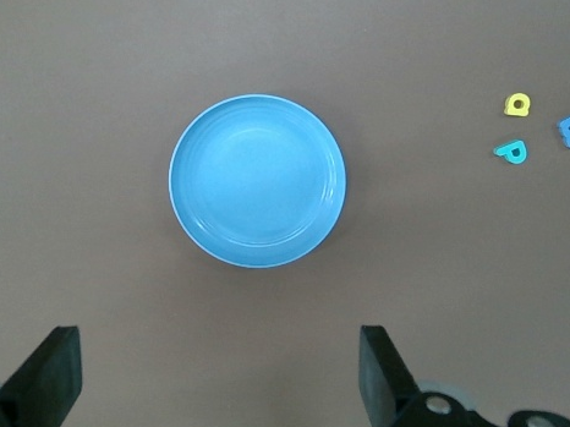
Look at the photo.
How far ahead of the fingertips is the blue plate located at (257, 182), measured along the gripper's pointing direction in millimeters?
386 mm
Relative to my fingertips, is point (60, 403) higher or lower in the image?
Lower
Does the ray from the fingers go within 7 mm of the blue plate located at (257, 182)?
No
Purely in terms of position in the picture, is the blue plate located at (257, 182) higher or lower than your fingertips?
Higher
